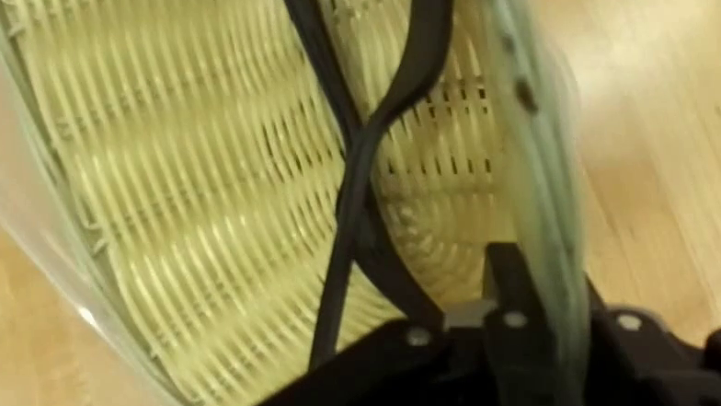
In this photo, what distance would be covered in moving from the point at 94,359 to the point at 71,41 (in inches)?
7.79

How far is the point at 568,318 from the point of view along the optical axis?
0.405 feet

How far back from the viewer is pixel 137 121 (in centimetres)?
22.2

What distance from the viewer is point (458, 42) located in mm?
181

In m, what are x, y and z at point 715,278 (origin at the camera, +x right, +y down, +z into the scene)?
(0.146, 0.031, 0.267)

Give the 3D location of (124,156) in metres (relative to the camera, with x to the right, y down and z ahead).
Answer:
(-0.074, -0.014, 0.220)

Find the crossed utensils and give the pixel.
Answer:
[359,157]

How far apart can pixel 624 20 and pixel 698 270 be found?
110 millimetres

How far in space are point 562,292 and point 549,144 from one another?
2.9 centimetres

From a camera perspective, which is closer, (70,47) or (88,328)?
(70,47)

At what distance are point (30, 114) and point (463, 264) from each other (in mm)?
134

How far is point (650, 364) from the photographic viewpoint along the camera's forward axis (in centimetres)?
10.7

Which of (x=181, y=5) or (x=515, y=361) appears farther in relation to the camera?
(x=181, y=5)

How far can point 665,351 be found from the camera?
0.370 ft

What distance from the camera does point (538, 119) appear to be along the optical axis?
112 millimetres

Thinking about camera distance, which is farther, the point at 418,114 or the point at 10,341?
the point at 10,341

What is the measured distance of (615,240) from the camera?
0.279 meters

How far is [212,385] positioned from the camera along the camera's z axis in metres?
0.213
